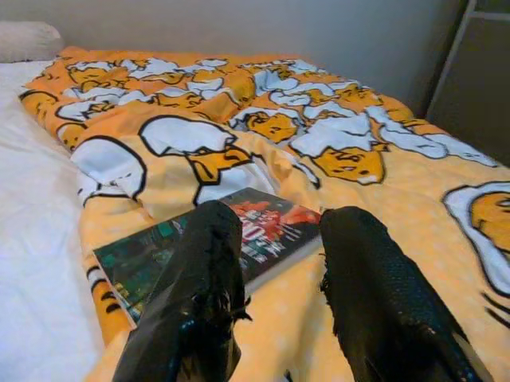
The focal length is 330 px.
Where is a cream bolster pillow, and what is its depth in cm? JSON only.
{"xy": [25, 40], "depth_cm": 101.5}
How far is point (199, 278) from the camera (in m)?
0.065
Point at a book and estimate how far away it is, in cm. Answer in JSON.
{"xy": [280, 228], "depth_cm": 32.8}
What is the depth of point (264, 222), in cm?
34.4
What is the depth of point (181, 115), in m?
0.513
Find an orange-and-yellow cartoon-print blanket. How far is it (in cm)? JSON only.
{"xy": [167, 133], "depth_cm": 46.4}
